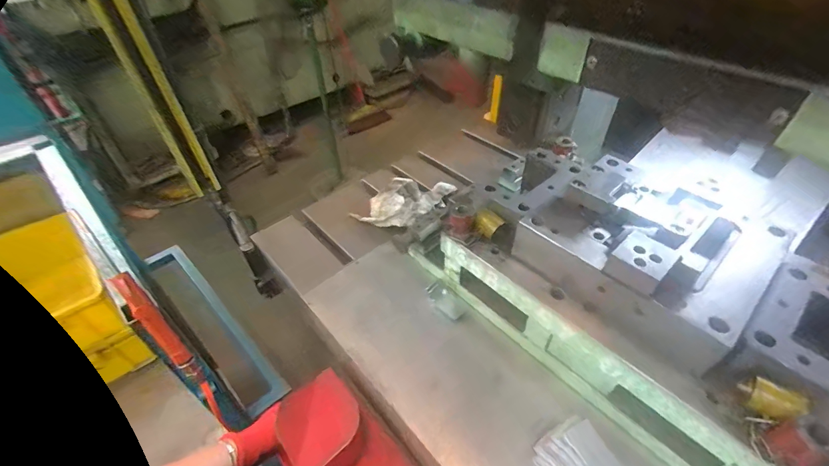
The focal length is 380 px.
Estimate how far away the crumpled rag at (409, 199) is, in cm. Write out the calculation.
Endpoints: (349, 215), (457, 188)
Real size ≈ 26.0 cm
Apparent size = √((457 - 349)² + (215 - 188)²) = 111 px
Depth = focal length · real size / apparent size = 380 · 26.0 / 111 = 89.0 cm
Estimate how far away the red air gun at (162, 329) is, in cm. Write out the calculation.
Endpoints: (116, 274), (201, 384)
Real size ≈ 17.8 cm
Apparent size = √((201 - 116)² + (384 - 274)²) = 139 px
Depth = focal length · real size / apparent size = 380 · 17.8 / 139 = 48.7 cm
